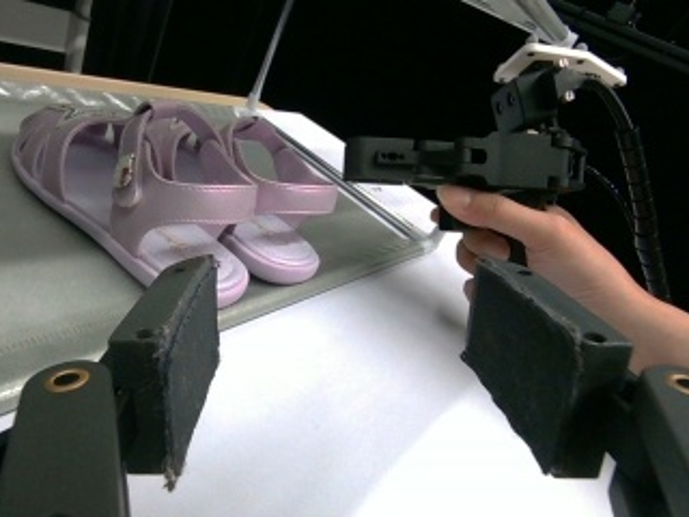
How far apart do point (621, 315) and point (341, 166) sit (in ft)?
1.040

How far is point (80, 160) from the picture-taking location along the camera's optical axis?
0.260 meters

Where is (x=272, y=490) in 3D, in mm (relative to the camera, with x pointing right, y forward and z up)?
(-27, 172, -87)

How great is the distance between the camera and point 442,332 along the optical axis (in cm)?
32.3

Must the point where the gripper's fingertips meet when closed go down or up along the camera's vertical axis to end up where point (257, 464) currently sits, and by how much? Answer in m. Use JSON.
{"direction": "down", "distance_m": 0.072}

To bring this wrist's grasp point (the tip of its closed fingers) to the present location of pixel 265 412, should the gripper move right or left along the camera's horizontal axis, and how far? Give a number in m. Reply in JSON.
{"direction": "left", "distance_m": 0.034}

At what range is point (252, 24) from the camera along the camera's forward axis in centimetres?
141.0

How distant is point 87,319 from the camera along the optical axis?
0.618 ft

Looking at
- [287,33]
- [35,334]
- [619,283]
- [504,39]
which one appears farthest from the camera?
[287,33]

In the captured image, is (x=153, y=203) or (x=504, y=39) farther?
(x=504, y=39)

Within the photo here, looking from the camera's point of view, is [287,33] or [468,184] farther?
[287,33]

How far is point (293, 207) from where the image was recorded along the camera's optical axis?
0.249 metres

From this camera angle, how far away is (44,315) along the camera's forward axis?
0.180 metres

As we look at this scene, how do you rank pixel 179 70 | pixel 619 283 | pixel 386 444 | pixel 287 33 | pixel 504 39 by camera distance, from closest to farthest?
pixel 386 444, pixel 619 283, pixel 504 39, pixel 287 33, pixel 179 70

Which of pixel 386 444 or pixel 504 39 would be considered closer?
pixel 386 444

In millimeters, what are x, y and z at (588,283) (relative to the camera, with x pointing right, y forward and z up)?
(145, 291, -15)

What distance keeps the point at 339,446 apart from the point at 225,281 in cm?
9.3

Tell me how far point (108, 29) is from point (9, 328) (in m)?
1.698

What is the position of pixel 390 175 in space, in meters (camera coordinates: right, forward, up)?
(0.027, 0.280, 0.049)

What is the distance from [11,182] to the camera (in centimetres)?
23.8

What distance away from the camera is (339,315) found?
284 millimetres

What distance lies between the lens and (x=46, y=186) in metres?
0.227

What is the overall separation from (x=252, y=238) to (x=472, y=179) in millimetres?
132

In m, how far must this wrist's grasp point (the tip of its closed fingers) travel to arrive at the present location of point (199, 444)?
0.102

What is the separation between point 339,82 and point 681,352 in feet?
3.982

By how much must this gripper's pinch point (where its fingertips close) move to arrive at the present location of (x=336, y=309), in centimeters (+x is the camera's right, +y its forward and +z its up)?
(-0.5, 17.5, -2.4)

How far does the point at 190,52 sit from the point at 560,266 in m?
1.551
